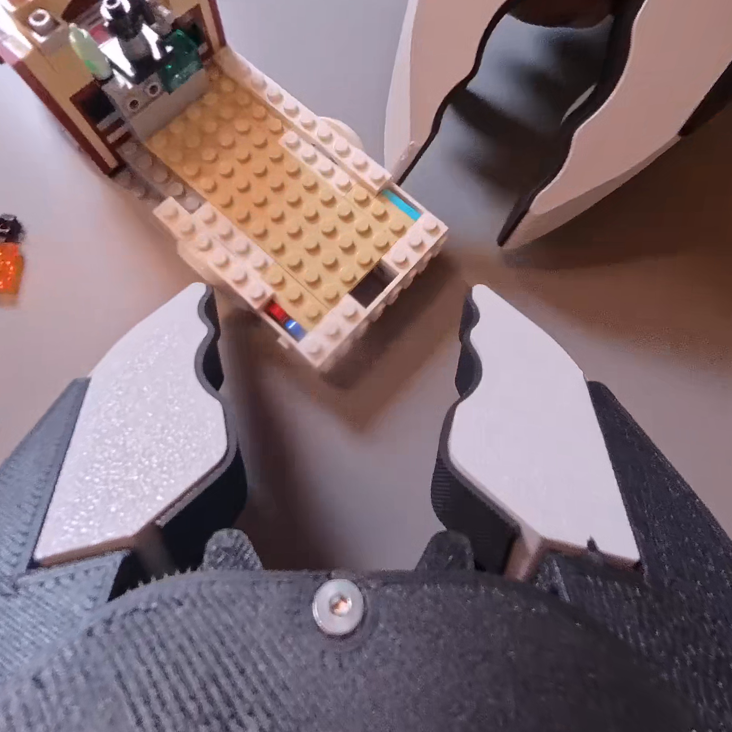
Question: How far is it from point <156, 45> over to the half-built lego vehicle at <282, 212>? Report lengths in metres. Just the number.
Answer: 0.062

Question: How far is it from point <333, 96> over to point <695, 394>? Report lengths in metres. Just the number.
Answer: 0.178

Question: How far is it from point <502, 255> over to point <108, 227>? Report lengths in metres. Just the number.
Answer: 0.150

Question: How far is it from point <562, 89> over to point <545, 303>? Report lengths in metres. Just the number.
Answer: 0.098

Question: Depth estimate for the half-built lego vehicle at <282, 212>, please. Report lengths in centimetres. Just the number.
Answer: 13.4

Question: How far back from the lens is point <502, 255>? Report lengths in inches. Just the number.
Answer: 6.4

